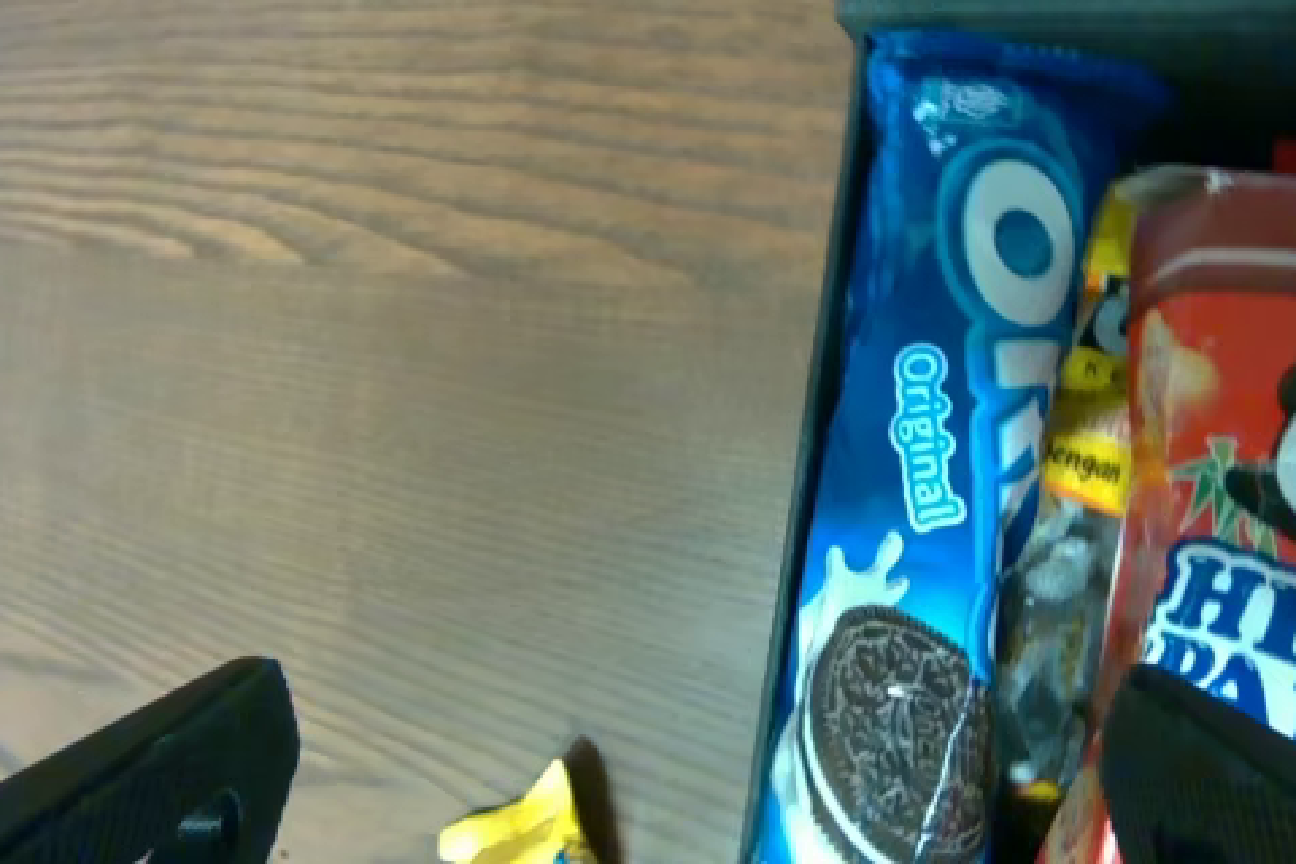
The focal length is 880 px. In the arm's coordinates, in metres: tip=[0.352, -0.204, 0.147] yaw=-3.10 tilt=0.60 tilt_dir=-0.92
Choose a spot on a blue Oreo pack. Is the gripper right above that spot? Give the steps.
Blue Oreo pack: pixel (1011, 120)
Going straight down, the gripper lands at: (825, 595)
Offset right in the image ≈ 0.033 m
Offset up in the image ≈ 0.089 m
Image right, in the arm's axes = (cos(yaw), sin(yaw)) = (cos(-3.10), sin(-3.10)) = (-0.999, -0.042)
Image up, in the arm's axes = (-sin(yaw), cos(yaw)) = (0.042, -0.999)
Move = offset right · image right + offset up · image up = 0.033 · (-0.999, -0.042) + 0.089 · (0.042, -0.999) = (-0.029, -0.090) m
New position = tip + move = (0.352, -0.204) + (-0.029, -0.090) = (0.323, -0.294) m
Length of the move = √((-0.029)² + (-0.090)²) = 0.095 m
Lined up (within 0.02 m)? 0.095 ≥ 0.02, so no
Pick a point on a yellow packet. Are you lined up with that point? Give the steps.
Yellow packet: pixel (517, 843)
Going straight down, the gripper lands at: (825, 595)
Offset right in the image ≈ -0.114 m
Offset up in the image ≈ -0.099 m
Image right, in the arm's axes = (cos(yaw), sin(yaw)) = (cos(-3.10), sin(-3.10)) = (-0.999, -0.042)
Image up, in the arm's axes = (-sin(yaw), cos(yaw)) = (0.042, -0.999)
Move = offset right · image right + offset up · image up = -0.114 · (-0.999, -0.042) + (-0.099) · (0.042, -0.999) = (0.110, 0.104) m
New position = tip + move = (0.352, -0.204) + (0.110, 0.104) = (0.462, -0.100) m
Length of the move = √(0.110² + 0.104²) = 0.151 m
Lined up (within 0.02 m)? 0.151 ≥ 0.02, so no
